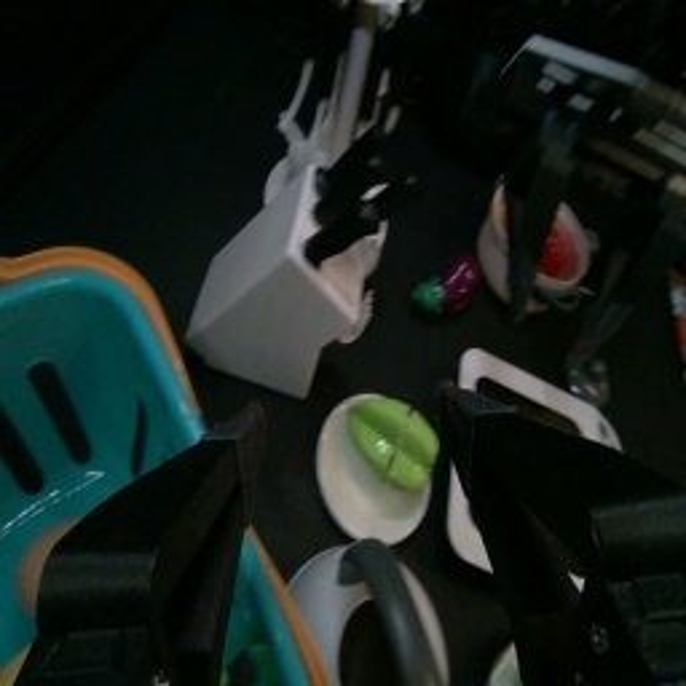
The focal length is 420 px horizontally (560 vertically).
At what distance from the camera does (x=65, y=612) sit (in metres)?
0.068

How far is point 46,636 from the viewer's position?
2.69 inches

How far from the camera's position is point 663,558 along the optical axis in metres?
0.072

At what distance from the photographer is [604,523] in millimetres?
72

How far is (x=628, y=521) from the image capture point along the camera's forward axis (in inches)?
2.86

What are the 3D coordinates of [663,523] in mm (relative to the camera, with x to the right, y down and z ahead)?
(56, 23, 73)

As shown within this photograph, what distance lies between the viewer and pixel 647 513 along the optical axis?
2.88 inches

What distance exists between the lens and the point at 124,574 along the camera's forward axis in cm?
6.9

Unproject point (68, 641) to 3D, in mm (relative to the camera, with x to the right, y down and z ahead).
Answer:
(-45, 36, 68)

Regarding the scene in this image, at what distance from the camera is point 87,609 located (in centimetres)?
6.8
